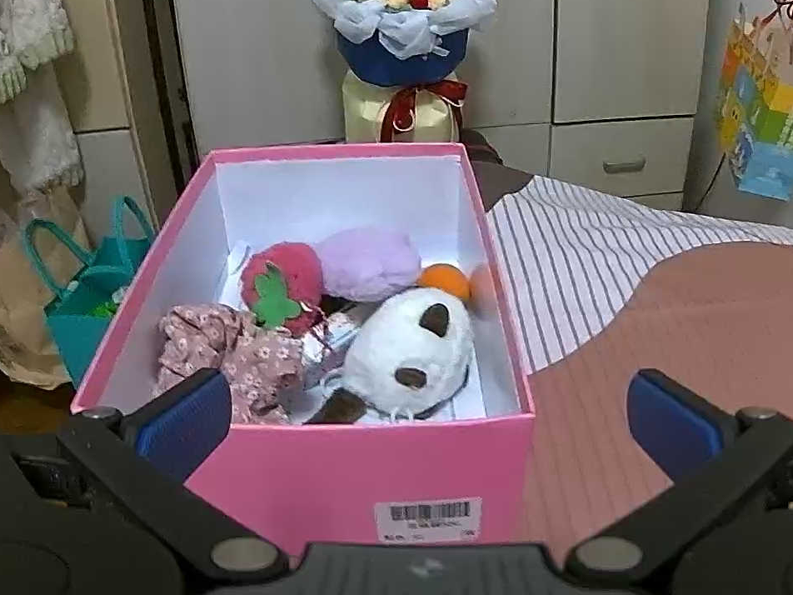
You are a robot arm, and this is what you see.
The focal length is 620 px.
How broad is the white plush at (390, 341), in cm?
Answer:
It measures about 7.0 centimetres.
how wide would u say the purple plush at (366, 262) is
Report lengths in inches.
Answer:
Roughly 2.4 inches.
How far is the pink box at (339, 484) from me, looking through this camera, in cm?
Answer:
Maybe 25.9 centimetres.
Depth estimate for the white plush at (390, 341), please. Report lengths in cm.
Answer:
Roughly 36.1 centimetres.
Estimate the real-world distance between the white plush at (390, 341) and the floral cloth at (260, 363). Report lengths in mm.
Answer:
Just about 78 millimetres.
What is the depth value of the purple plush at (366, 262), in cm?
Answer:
I'd say 37.8 centimetres.
